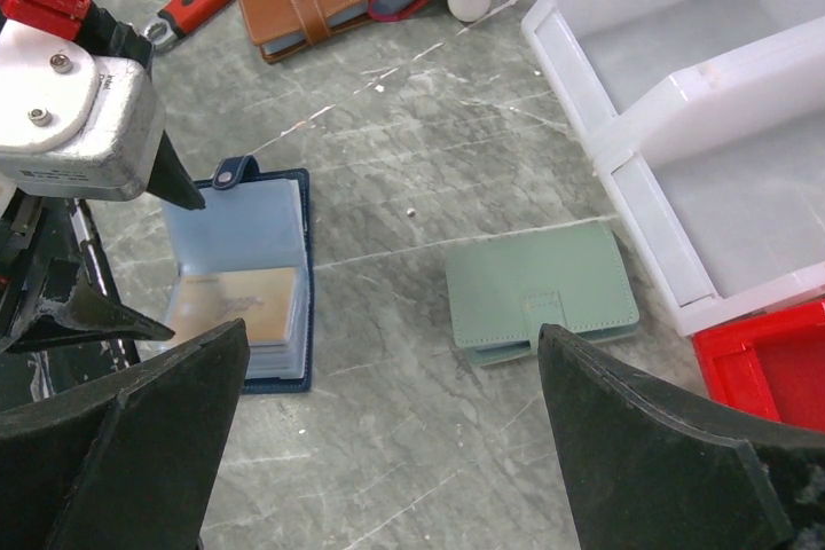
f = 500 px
[request] Which horizontal direction must the grey-green wallet near (540,277) itself travel to be centred in the picture?
[reply] left
[request] Does the brown wallet near (290,23) fall outside a 0.6 m radius around the gripper's fingertips?
[reply] No.
[request] In this photo, which way must the brown wallet near (290,23) travel vertically to reach the grey-green wallet near (540,277): up or down?
[reply] down
